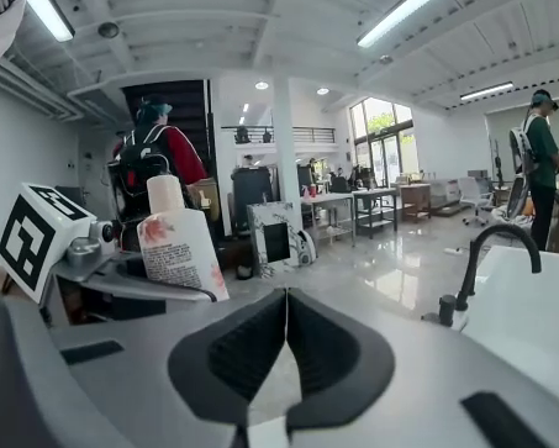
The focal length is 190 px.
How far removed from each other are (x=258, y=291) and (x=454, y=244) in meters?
2.858

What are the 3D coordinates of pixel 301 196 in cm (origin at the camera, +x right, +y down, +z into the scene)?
(35.3, -42.8, 291.4)

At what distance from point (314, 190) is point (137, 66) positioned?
3.200 m

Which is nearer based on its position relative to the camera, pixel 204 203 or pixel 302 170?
pixel 204 203

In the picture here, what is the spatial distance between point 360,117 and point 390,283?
576.7 cm

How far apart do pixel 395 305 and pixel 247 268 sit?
1.697 metres

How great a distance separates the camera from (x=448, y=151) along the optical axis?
13.673 ft

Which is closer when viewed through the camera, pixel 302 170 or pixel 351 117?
pixel 302 170

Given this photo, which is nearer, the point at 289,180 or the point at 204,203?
the point at 204,203

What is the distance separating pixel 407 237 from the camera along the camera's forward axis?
284.1 centimetres

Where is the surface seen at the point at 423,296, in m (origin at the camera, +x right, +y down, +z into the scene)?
(1.292, 0.703, 1.409)

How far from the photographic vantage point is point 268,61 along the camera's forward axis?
7.139 ft

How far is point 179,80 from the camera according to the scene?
2177mm

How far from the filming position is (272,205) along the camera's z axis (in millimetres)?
2148

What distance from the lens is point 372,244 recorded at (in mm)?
2810

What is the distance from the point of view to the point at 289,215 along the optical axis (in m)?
2.228

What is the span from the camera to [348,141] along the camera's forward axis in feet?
18.241

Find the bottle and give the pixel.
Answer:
(180,240)
